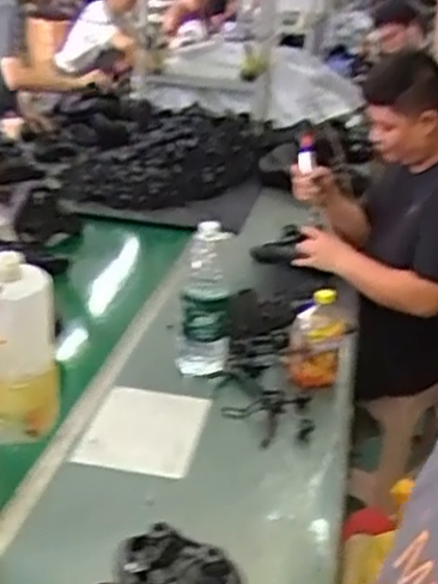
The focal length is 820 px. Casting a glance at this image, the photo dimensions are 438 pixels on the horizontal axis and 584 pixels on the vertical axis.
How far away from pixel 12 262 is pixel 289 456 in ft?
2.267

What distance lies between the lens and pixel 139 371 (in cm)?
165.0

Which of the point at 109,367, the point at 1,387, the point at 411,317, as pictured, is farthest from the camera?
the point at 411,317

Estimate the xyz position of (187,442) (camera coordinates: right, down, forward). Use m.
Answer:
(-0.056, 0.268, 1.445)

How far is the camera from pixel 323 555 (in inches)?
48.54

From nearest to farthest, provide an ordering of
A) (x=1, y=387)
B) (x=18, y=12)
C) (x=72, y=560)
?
(x=1, y=387)
(x=72, y=560)
(x=18, y=12)

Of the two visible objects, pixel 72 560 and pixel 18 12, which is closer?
pixel 72 560

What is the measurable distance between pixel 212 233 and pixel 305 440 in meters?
0.421

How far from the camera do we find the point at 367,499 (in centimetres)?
213.7

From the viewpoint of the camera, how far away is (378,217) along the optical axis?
2177 mm

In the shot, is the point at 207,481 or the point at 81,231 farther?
the point at 81,231

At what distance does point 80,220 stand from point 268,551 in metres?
1.346

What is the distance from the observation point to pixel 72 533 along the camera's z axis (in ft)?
3.819

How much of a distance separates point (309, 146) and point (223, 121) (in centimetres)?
80.7

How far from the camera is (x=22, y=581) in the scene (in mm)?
1079

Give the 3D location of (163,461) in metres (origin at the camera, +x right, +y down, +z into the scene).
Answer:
(-0.095, 0.288, 1.370)

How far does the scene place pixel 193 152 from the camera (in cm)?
260.2

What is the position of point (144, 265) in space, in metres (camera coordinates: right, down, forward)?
(-0.236, -0.082, 2.607)

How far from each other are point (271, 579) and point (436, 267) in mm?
1036

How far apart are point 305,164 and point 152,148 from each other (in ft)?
2.427

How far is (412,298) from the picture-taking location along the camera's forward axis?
1973mm

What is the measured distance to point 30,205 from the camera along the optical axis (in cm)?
216.7

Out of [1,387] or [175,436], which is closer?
[1,387]
